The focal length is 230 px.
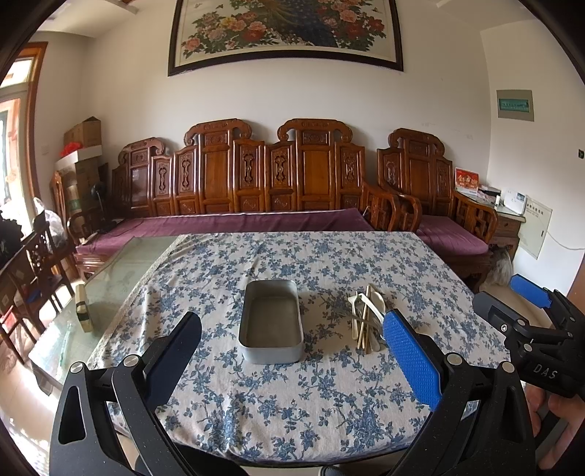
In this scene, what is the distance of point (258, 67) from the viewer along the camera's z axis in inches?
48.09

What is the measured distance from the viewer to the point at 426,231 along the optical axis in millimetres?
1147

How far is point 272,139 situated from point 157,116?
39.15 inches

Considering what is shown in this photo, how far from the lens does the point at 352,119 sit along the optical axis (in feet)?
4.55

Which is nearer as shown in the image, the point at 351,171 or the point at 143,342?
the point at 143,342

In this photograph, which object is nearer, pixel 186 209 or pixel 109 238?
pixel 109 238

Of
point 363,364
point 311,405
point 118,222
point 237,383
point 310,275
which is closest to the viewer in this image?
point 311,405

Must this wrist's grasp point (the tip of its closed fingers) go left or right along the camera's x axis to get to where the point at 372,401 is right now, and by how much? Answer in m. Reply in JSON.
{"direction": "right", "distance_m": 0.141}

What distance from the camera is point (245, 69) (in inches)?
48.21

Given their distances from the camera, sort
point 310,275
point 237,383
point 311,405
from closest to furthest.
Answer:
1. point 311,405
2. point 237,383
3. point 310,275

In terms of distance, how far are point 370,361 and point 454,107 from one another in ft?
6.92

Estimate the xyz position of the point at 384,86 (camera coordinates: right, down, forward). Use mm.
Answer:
(695, -1226, 1260)

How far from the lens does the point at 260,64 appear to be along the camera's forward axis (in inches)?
47.65

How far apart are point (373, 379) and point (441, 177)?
5.641 feet

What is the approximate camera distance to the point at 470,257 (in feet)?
3.32

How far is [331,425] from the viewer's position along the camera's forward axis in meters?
0.28

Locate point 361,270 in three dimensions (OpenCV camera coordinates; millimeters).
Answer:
(215, 67, 679)

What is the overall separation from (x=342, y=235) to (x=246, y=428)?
30.55 inches

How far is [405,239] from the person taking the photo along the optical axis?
2.892 feet

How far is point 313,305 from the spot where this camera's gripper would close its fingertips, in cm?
43.4

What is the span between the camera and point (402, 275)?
651 millimetres

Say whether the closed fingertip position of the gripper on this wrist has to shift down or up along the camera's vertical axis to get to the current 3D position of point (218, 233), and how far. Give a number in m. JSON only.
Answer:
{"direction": "up", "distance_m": 0.101}

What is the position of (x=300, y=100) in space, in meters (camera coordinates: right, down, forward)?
(0.057, -1.052, 1.338)

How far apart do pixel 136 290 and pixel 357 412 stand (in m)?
0.67

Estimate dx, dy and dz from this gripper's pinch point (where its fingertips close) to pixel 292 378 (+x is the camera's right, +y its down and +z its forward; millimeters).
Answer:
(1, 202, 235)

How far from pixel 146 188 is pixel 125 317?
1.43 metres
